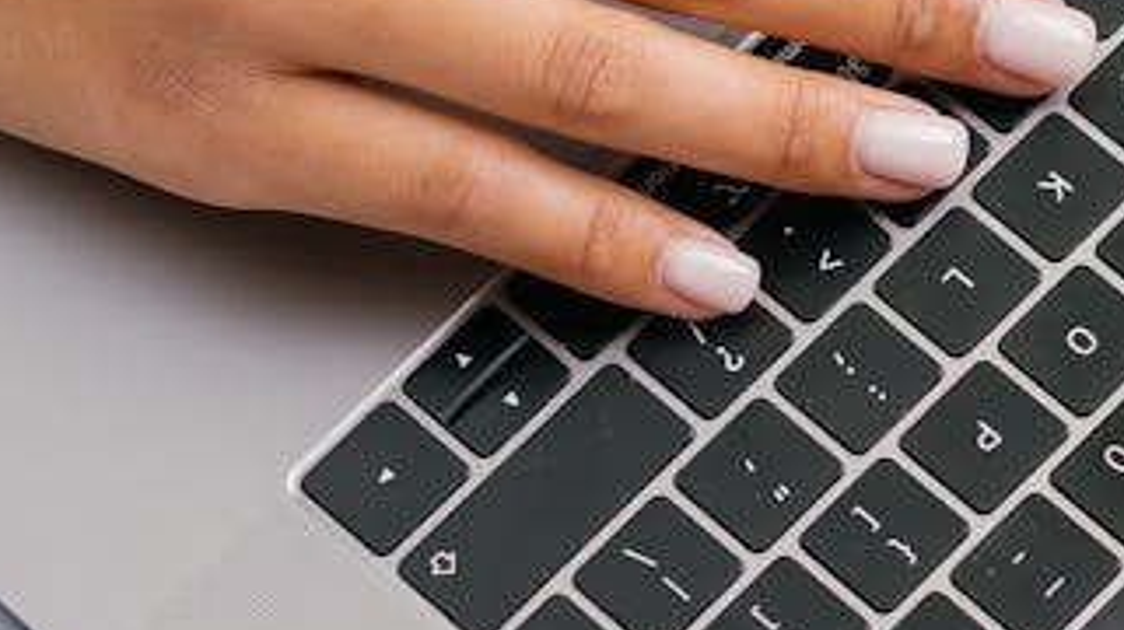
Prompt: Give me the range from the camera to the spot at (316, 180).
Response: Looks like 71.4cm.

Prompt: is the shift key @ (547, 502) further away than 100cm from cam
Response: Nope.

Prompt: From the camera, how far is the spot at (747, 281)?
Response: Depth: 71.4cm.

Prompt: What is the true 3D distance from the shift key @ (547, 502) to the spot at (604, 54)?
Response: approx 6.2cm

